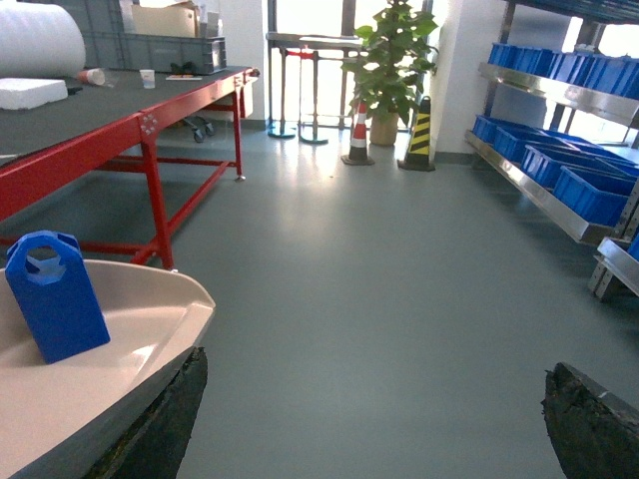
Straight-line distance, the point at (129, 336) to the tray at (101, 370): 35 millimeters.
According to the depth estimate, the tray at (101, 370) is 289 millimeters from the camera.
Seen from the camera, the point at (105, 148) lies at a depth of 1330 millimeters.
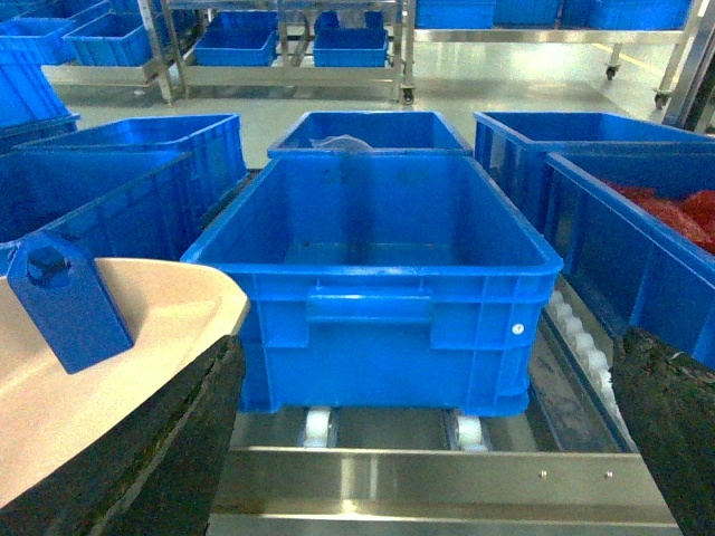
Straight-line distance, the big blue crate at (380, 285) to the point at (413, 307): 33 millimeters.
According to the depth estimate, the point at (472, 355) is 403 millimeters from the camera.
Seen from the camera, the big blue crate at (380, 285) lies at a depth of 366 millimeters.
